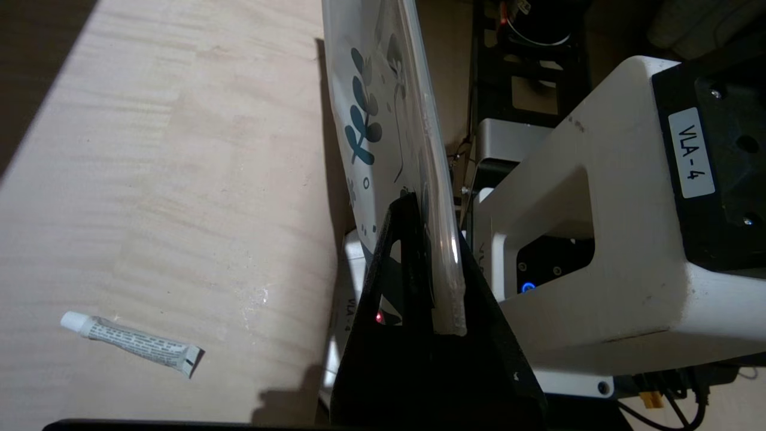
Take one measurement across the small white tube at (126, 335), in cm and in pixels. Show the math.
True size ≈ 7.3 cm
Endpoints: (66, 312), (197, 364)
Size in the image = √((197 − 66)² + (364 − 312)²) = 141 px
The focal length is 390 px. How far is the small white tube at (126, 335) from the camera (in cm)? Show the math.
Depth = focal length × true size ÷ size in the image = 390 × 7.3 ÷ 141 = 20.2 cm
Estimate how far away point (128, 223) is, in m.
0.238
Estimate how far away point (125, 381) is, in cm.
21.0
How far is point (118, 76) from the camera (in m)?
0.270
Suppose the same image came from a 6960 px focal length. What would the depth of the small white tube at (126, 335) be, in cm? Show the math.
Depth = focal length × true size ÷ size in the image = 6960 × 7.3 ÷ 141 = 360.3 cm
